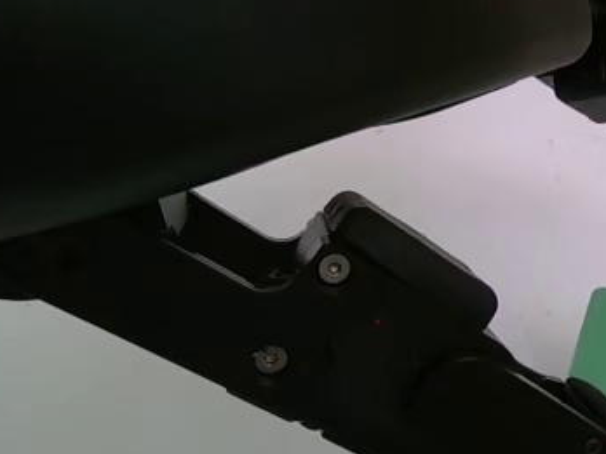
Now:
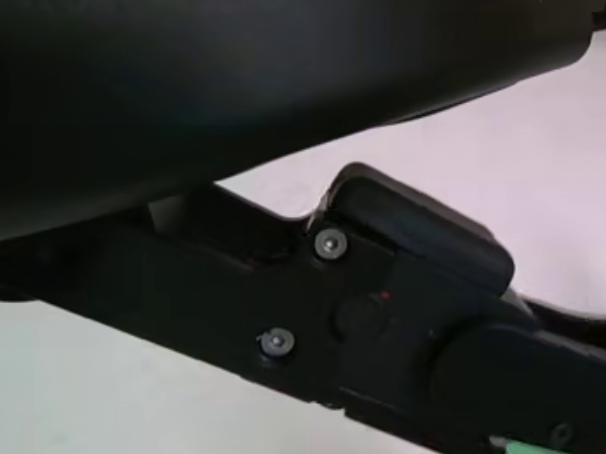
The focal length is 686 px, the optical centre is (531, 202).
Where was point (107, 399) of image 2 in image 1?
[487, 138]
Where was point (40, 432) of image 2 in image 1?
[432, 149]
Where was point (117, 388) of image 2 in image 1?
[496, 133]
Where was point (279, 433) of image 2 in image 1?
out of view
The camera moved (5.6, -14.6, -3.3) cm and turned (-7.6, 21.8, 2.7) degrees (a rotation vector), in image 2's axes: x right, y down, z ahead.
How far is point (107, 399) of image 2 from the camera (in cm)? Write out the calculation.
Match in image 1: (487, 138)
Lens distortion: too large to triangulate
Depth by eye ≈ 29.2 cm
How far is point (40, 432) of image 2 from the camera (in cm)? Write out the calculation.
Match in image 1: (432, 149)
Lens distortion: too large to triangulate
Depth by eye ≈ 27.4 cm
